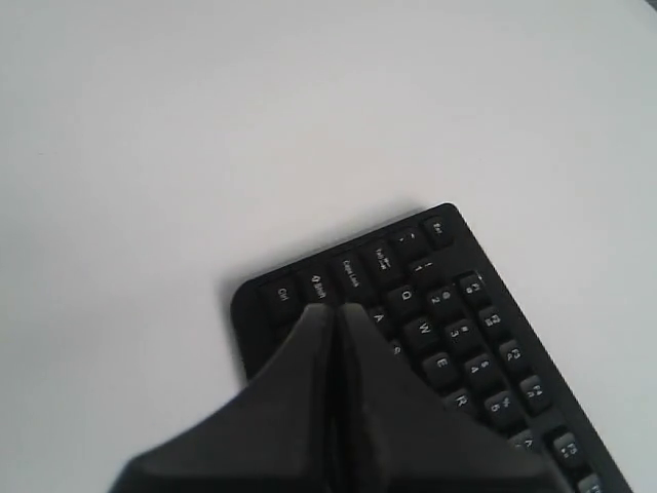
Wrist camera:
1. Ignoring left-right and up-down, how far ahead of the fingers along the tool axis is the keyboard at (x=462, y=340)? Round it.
12cm
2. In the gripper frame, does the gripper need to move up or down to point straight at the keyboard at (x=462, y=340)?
down
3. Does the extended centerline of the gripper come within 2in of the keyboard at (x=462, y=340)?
no
